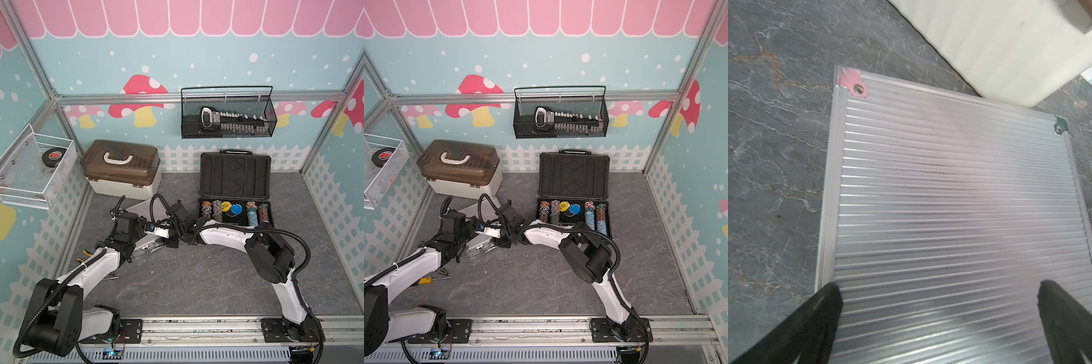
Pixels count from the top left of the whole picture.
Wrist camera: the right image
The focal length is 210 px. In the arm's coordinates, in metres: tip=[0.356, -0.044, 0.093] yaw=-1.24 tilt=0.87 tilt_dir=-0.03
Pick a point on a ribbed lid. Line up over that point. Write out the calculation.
Ribbed lid: pixel (953, 196)
Spot straight below the gripper: (898, 277)
Offset right in the image: about 0.038 m
Offset up in the image: about 0.060 m
Image right, in the arm's axes = (cos(yaw), sin(yaw)) = (cos(-1.24), sin(-1.24)) = (0.325, -0.946)
Image up, in the arm's axes = (-sin(yaw), cos(yaw)) = (0.946, 0.325)
Move = offset right * image right + offset up * image up = 0.038 * (0.325, -0.946) + 0.060 * (0.946, 0.325) = (0.069, -0.016) m
Target = tip + move = (0.356, -0.044) + (0.069, -0.016) = (0.425, -0.060) m
Length of the move = sqrt(0.069^2 + (-0.016)^2) = 0.071 m
Already lined up (within 0.02 m)? 0.071 >= 0.02, so no
